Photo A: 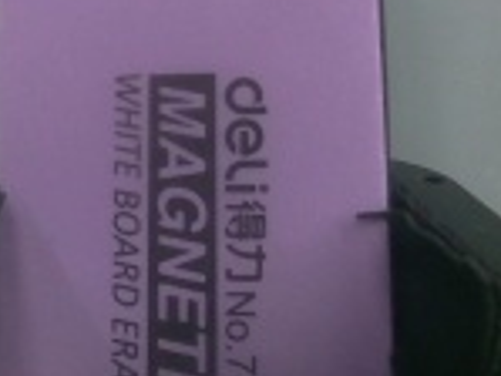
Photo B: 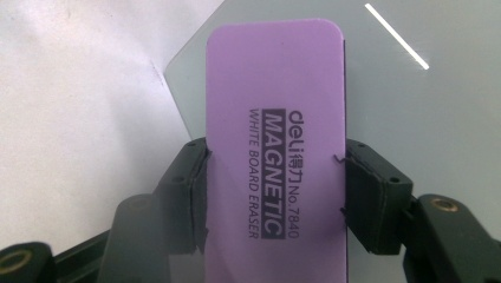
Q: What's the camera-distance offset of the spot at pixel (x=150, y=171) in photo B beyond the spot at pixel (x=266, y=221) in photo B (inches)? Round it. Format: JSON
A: {"result_in": 2}
